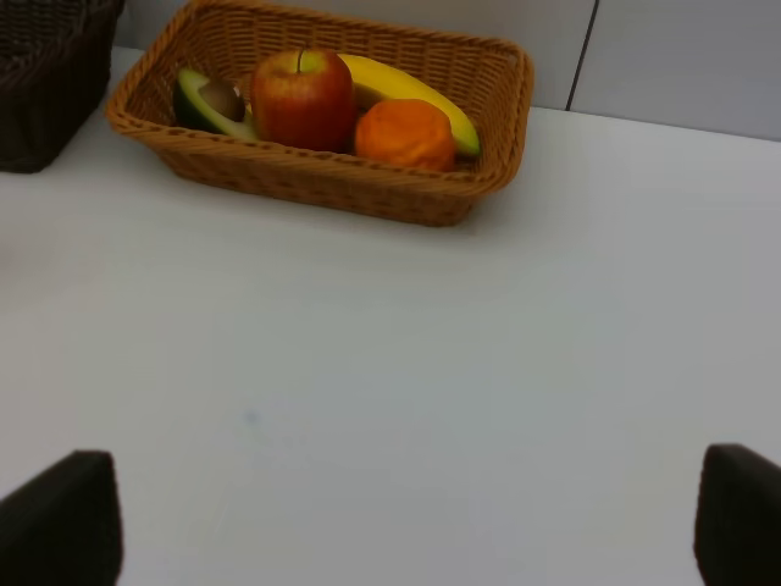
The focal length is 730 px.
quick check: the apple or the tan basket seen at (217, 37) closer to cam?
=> Looks like the apple.
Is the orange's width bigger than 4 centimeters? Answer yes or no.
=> Yes.
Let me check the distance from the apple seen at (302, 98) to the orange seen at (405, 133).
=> ~7.8 centimeters
